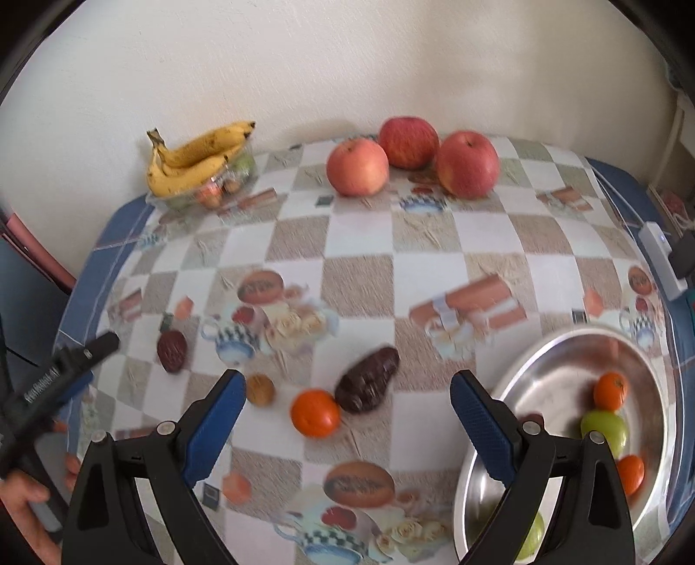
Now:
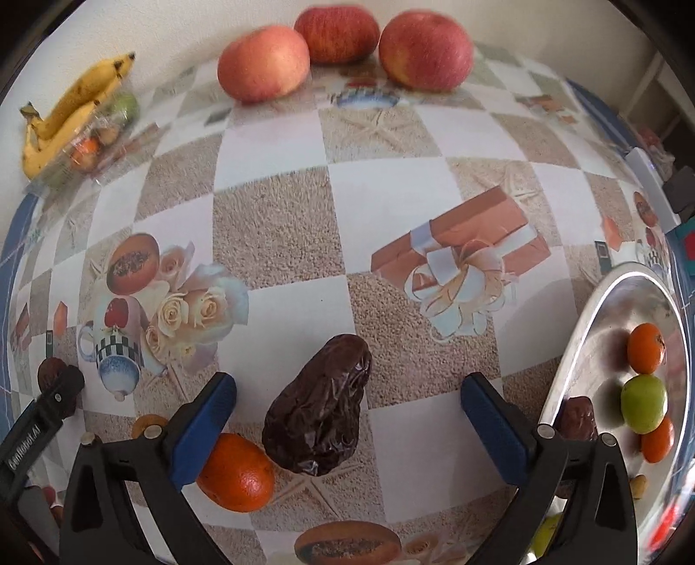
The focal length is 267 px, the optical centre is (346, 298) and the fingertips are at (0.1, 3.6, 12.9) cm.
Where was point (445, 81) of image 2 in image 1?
[476, 191]
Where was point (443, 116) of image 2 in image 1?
[471, 220]
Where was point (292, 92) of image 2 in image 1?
[376, 193]
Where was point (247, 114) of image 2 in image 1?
[345, 205]
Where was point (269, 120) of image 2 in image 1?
[360, 213]
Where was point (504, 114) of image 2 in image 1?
[518, 214]
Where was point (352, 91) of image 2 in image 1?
[414, 197]
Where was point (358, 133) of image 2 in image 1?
[414, 233]
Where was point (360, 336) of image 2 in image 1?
[396, 349]
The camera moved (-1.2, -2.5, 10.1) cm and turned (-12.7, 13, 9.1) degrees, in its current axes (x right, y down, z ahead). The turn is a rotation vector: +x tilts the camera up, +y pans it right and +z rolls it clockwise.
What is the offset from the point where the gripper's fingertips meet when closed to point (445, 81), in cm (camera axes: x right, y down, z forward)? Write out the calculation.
In image 1: (476, 191)
Lens distortion: too large to triangulate
Depth by eye ≈ 14.1 cm
Right of the camera ≈ 7.5 cm
Down from the camera ≈ -16.5 cm
From the fingertips = (right, down, depth) - fingertips = (7.5, -16.5, 14.1) - (0.1, 3.6, 12.9) = (7.4, -20.1, 1.2) cm
Would the fingertips close on that exact spot? no
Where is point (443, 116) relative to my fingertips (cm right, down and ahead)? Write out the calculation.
In image 1: (471, 220)
Lens distortion: too large to triangulate
Depth by eye ≈ 14.6 cm
Right of the camera ≈ 6.8 cm
Down from the camera ≈ -12.8 cm
From the fingertips = (right, down, depth) - fingertips = (6.8, -12.8, 14.6) - (0.1, 3.6, 12.9) = (6.7, -16.4, 1.7) cm
Would the fingertips close on that exact spot? no
